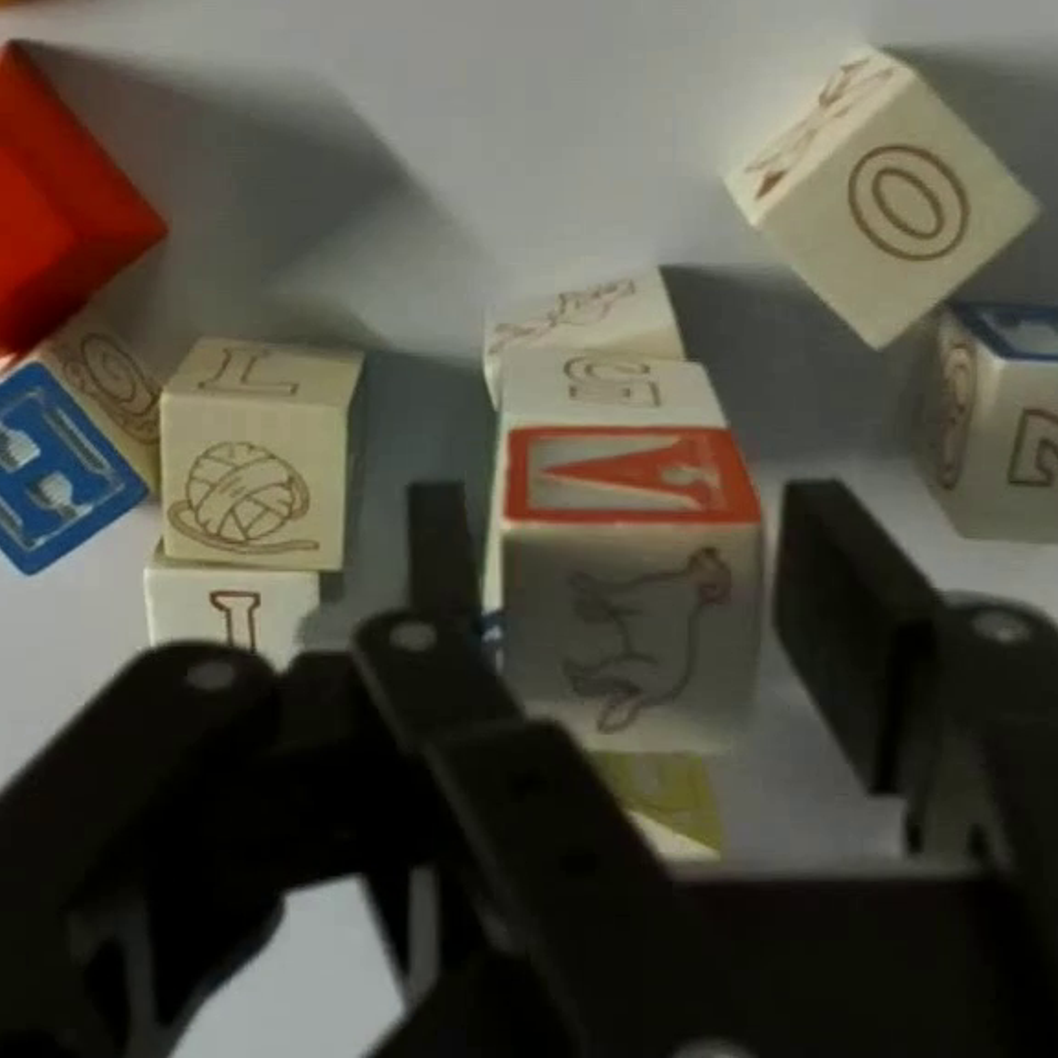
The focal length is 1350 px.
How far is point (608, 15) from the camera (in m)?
0.217
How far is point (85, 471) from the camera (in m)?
0.221
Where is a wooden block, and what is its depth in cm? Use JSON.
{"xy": [880, 197], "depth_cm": 19.4}
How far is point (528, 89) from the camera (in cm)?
22.2
